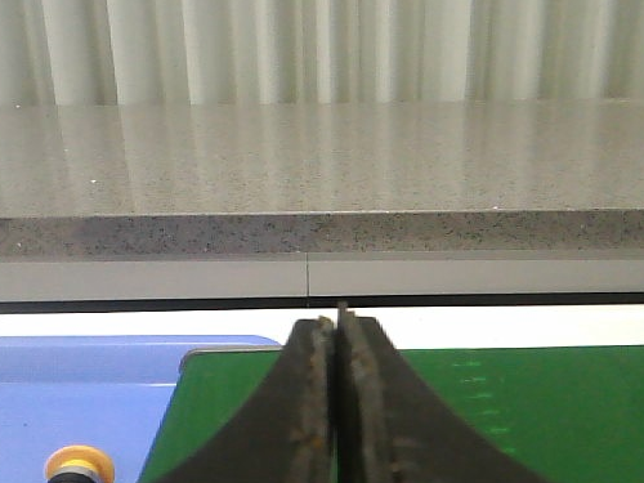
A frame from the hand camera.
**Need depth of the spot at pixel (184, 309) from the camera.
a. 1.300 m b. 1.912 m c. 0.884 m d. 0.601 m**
d

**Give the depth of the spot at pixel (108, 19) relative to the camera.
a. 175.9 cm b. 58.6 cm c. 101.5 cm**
c

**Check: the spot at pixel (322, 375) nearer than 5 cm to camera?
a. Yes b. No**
b

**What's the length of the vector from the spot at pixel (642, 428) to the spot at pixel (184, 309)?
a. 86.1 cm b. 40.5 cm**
b

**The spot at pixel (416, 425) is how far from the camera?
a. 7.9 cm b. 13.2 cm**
a

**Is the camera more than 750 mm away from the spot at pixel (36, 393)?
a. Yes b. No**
b

